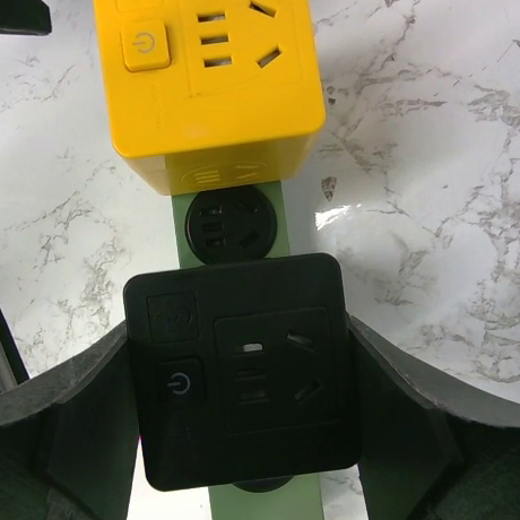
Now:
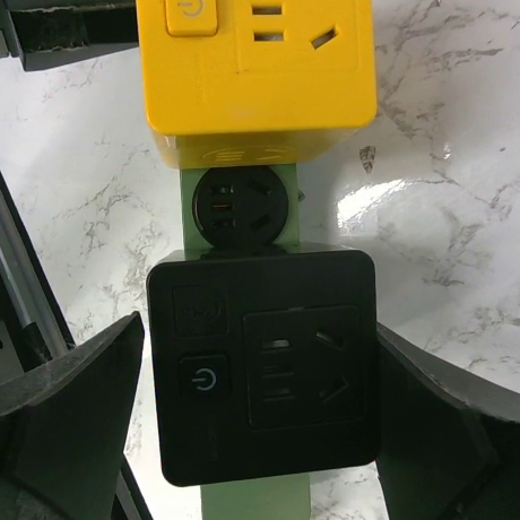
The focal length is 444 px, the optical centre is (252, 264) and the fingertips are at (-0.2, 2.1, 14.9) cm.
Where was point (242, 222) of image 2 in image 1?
[232, 240]
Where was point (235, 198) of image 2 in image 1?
[224, 218]
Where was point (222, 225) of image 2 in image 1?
[213, 244]
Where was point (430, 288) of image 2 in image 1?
[382, 307]
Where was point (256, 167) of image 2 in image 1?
[242, 188]
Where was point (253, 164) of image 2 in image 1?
[238, 184]
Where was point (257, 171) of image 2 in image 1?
[243, 191]
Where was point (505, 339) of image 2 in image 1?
[446, 353]
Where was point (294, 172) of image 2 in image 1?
[279, 190]
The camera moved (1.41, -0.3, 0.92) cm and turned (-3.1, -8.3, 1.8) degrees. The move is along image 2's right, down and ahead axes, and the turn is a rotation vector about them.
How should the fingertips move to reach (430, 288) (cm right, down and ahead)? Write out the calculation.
Match in image 1: (382, 307)
Lens distortion: small
Without the rotation = (382, 307) rotated by (3.1, 8.3, -1.8) degrees = (456, 279)
Shift in x = 456 - 430 = 26 px
Pixels from centre = 456 - 252 = 204 px
Depth = (focal length * move right - pixels from centre * move ahead) / shift = (444 * 1.41 - 204 * 0.92) / 26 = (626.04 - 187.68) / 26 = 438.36 / 26 = 16.9 cm
Right of the camera = (x - centre x) * depth / focal length = (430 - 252) * 16.9 / 444 = 6.8 cm
Down from the camera = (y - centre y) * depth / focal length = (288 - 264) * 16.9 / 444 = 0.9 cm
Offset = (right, down, depth) - fingertips = (6.8, 0.9, 16.9) - (-0.2, 2.1, 14.9) = (7.0, -1.2, 2.0) cm
Between the fingers? no
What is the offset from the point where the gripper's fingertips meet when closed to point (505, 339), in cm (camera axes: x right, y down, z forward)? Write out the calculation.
Match in image 1: (446, 353)
Lens distortion: small, but the point shifts too little to triangulate reliably
Depth by eye ≈ 16.1 cm
Right of the camera = (x - centre x) * depth / focal length = (505 - 252) * 16.1 / 444 = 9.2 cm
Down from the camera = (y - centre y) * depth / focal length = (339 - 264) * 16.1 / 444 = 2.7 cm
Offset = (right, down, depth) - fingertips = (9.2, 2.7, 16.1) - (-0.2, 2.1, 14.9) = (9.4, 0.6, 1.2) cm
Between the fingers? no
